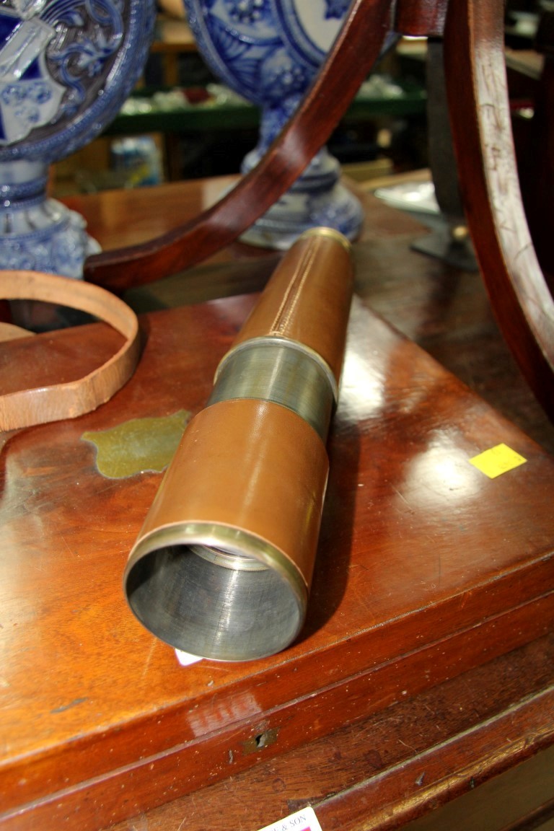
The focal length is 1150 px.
Q1. Test: the brown leather covering @ (x=247, y=479) width greater than 1in? Write 1 for yes and 0 for no.
A1. 1

Q2. Report the point-to-point distance between the polished brass band @ (x=228, y=585) and the brown leather covering @ (x=247, y=479). In inches, please.
A2. 2.6in

Q3. Tell me how long the yellow price sticker is, end to end. In inches, please.
A3. 1.1in

Q4. Measure the polished brass band @ (x=228, y=585) for me, longest side. In inches, please.
A4. 2.9in

Q5. How far away from the viewer does the brown leather covering @ (x=247, y=479) sit? In inches, please.
A5. 16.9in

